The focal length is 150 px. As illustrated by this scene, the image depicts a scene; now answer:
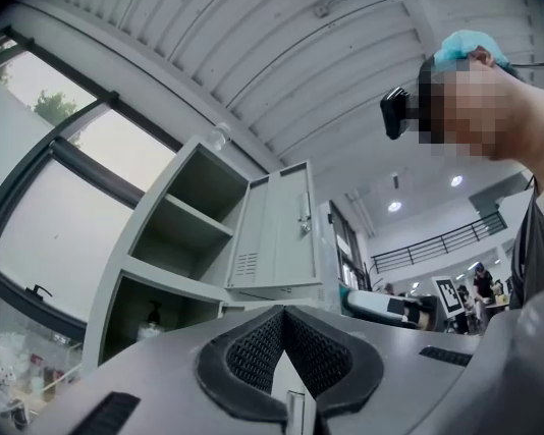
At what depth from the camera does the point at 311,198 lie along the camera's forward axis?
410mm

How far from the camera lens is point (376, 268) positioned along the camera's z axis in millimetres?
4874

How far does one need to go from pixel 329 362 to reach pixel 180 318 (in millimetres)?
713

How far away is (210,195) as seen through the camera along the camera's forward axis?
0.679 metres

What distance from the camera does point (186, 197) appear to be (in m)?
0.686

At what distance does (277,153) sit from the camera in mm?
1636

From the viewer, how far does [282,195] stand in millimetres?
484

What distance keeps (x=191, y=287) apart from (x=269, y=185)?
1.326ft

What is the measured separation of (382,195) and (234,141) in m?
4.715

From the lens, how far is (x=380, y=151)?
1.427m

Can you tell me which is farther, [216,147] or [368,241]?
[368,241]

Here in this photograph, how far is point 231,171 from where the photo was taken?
58.1 cm

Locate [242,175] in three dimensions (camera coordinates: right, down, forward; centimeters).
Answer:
(-11.4, -16.5, 60.0)

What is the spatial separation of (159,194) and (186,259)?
44.8 cm

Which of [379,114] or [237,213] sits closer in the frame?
[237,213]

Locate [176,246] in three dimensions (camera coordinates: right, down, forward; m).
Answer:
(-0.446, 0.127, 0.654)

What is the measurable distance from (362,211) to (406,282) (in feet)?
10.086

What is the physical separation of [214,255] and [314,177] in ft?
5.267

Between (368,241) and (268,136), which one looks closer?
(268,136)

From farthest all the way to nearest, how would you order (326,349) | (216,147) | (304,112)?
(304,112)
(216,147)
(326,349)

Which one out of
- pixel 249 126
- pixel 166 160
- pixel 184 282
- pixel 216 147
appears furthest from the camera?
pixel 249 126

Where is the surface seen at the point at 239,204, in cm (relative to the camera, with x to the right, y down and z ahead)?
(-13.2, -5.5, 63.4)

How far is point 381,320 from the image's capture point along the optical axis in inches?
5.50
